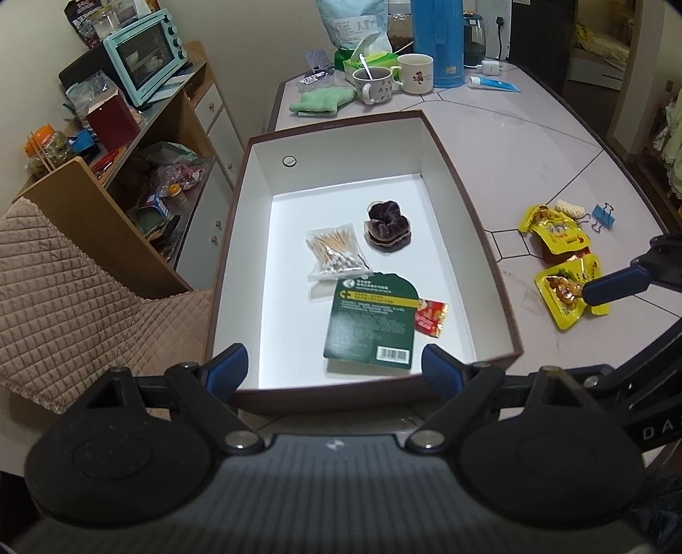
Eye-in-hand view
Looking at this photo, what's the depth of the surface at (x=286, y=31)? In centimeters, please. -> Depth: 102.4 centimeters.
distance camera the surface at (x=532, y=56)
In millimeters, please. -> Roughly 787 millimeters from the viewpoint.
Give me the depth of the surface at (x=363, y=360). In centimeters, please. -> It's about 30.1 centimeters away.
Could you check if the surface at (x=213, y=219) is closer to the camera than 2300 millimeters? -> yep
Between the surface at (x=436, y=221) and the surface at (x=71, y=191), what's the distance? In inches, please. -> 31.1 inches
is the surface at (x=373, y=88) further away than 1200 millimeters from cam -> nope
